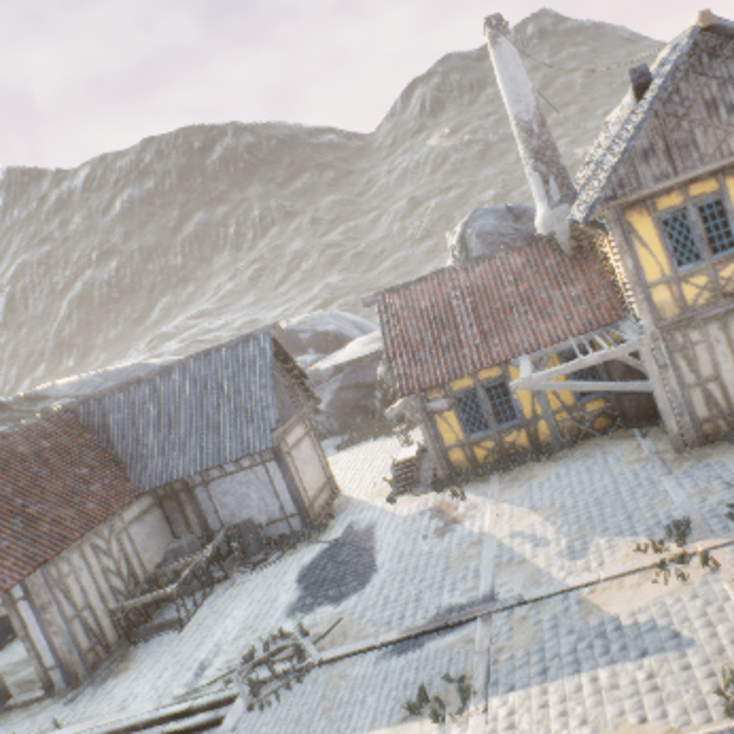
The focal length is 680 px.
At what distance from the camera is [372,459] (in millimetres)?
25999

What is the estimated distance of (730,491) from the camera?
12.7 meters

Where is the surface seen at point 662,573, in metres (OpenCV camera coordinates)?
(5.00, 3.45, 11.18)

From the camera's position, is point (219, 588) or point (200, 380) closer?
point (219, 588)

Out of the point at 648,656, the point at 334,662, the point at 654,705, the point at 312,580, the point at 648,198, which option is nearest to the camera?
the point at 654,705

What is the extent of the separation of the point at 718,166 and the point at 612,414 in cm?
746

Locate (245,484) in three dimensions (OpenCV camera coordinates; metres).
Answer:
(-3.49, 3.41, 20.90)

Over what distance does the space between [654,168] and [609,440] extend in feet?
24.4

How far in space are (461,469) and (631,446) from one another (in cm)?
494

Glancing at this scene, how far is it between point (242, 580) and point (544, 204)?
13.5 metres

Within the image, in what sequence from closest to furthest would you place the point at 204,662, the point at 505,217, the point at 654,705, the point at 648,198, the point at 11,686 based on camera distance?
1. the point at 654,705
2. the point at 648,198
3. the point at 204,662
4. the point at 11,686
5. the point at 505,217

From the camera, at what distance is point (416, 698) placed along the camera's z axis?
10676 mm

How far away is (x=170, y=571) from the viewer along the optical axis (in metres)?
19.8

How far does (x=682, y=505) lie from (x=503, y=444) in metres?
6.71

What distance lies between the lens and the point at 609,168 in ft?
45.5

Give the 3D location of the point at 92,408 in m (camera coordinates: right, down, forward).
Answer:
(-8.63, 1.22, 22.91)

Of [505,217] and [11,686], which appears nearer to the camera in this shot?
[11,686]

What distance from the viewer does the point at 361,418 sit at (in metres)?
32.5

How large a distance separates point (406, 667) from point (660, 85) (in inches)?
476

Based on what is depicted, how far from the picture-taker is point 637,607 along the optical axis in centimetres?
1063

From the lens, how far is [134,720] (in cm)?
1416

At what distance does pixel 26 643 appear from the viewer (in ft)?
55.0

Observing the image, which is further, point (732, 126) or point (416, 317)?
point (416, 317)
